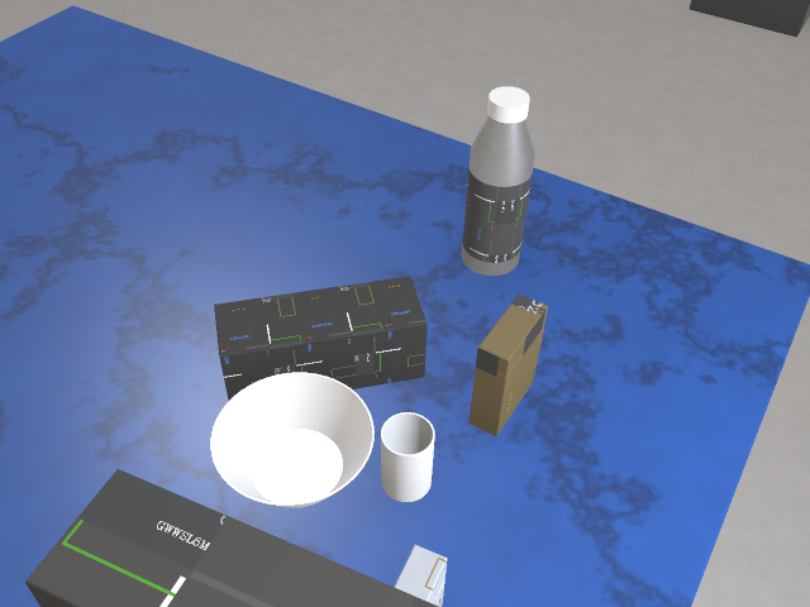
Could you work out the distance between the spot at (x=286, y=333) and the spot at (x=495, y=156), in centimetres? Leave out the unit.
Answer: 20
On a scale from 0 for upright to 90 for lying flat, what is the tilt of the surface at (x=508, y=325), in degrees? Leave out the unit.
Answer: 90
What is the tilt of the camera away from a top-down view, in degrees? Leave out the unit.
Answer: 45
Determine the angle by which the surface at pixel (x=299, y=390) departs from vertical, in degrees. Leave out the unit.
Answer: 29
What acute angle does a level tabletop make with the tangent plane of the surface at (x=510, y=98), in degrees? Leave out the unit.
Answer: 0
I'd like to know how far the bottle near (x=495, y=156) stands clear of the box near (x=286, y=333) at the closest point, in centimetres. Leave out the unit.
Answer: 9
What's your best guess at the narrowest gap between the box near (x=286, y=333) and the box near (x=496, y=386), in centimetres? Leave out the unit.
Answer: 5
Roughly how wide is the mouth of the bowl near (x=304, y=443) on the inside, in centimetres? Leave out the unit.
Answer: 10
